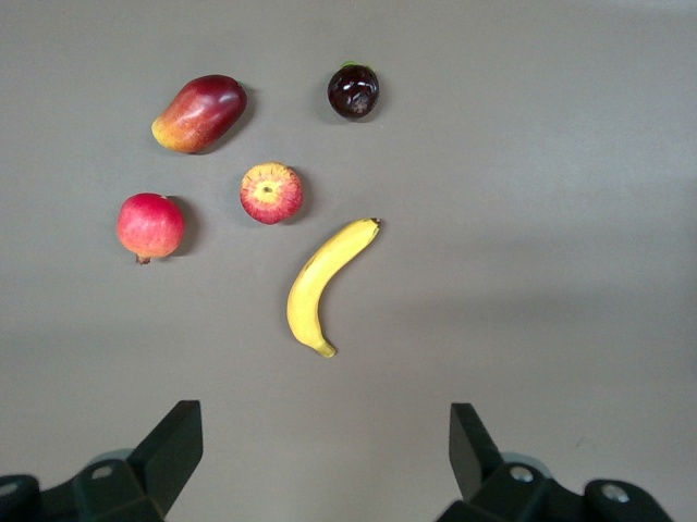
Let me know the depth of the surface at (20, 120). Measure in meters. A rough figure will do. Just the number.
0.54
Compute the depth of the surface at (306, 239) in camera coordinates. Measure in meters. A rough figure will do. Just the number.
0.55
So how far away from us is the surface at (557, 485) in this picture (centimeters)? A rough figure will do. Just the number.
11
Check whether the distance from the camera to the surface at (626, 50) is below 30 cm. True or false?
false
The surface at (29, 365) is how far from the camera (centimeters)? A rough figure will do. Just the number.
59
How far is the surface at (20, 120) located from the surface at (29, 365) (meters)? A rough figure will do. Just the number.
0.33
